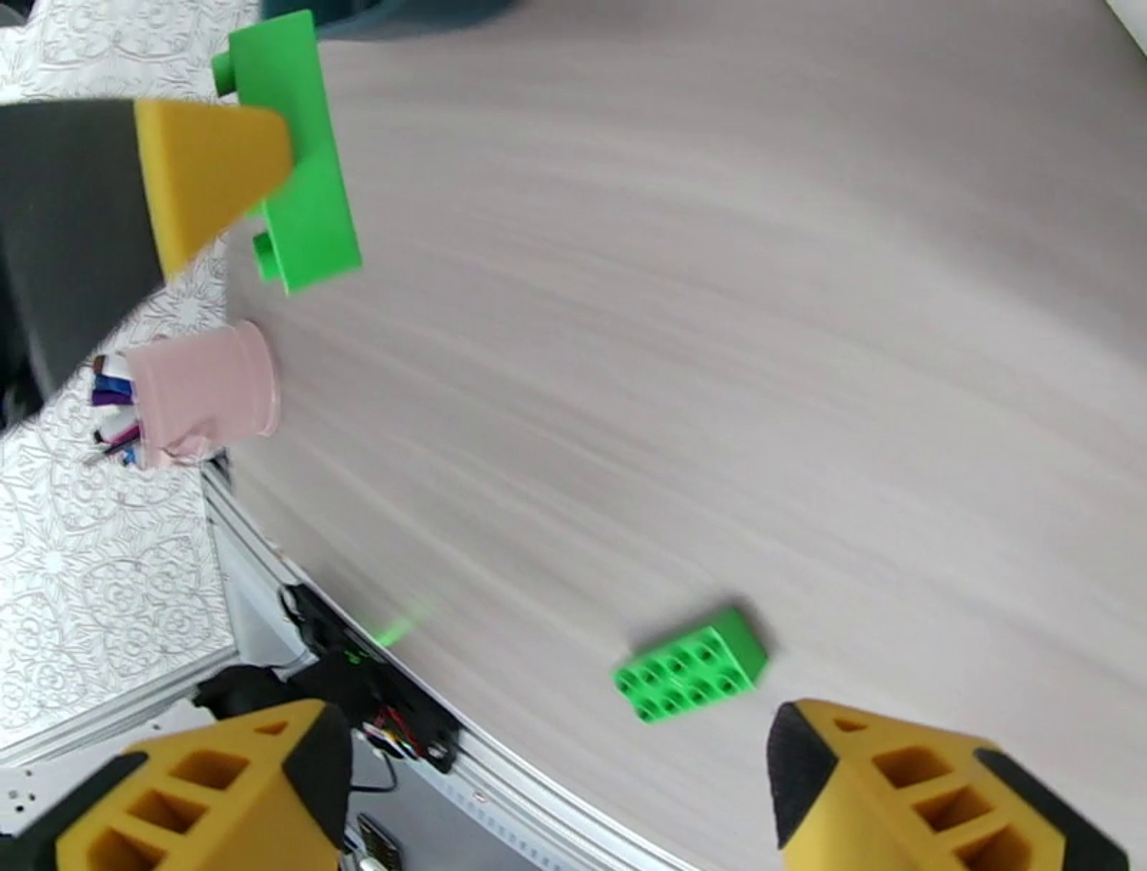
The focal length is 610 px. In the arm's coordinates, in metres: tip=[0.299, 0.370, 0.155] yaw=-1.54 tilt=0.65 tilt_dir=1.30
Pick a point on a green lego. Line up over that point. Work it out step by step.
Green lego: pixel (710, 663)
Where the gripper would land: (815, 485)
Gap right in the picture: about -0.025 m
Gap up in the picture: about -0.072 m
Picture right, in the arm's axes = (cos(yaw), sin(yaw)) = (cos(-1.54), sin(-1.54)) = (0.031, -1.000)
Picture up, in the arm's axes = (-sin(yaw), cos(yaw)) = (1.000, 0.031)
Move = gap right * picture right + gap up * picture up = -0.025 * (0.031, -1.000) + (-0.072) * (1.000, 0.031) = (-0.073, 0.023) m
New position = tip + move = (0.299, 0.370) + (-0.073, 0.023) = (0.226, 0.393) m
Length of the move = sqrt((-0.073)^2 + 0.023^2) = 0.077 m
Lined up before moving (within 0.02 m)? 0.077 >= 0.02, so no
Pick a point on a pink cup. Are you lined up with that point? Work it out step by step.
Pink cup: pixel (205, 386)
Where the gripper would land: (815, 485)
Gap right in the picture: about -0.370 m
Gap up in the picture: about 0.009 m
Picture right, in the arm's axes = (cos(yaw), sin(yaw)) = (cos(-1.54), sin(-1.54)) = (0.031, -1.000)
Picture up, in the arm's axes = (-sin(yaw), cos(yaw)) = (1.000, 0.031)
Move = gap right * picture right + gap up * picture up = -0.370 * (0.031, -1.000) + 0.009 * (1.000, 0.031) = (-0.002, 0.370) m
New position = tip + move = (0.299, 0.370) + (-0.002, 0.370) = (0.297, 0.740) m
Length of the move = sqrt((-0.002)^2 + 0.370^2) = 0.370 m
Lined up (within 0.02 m)? 0.370 >= 0.02, so no
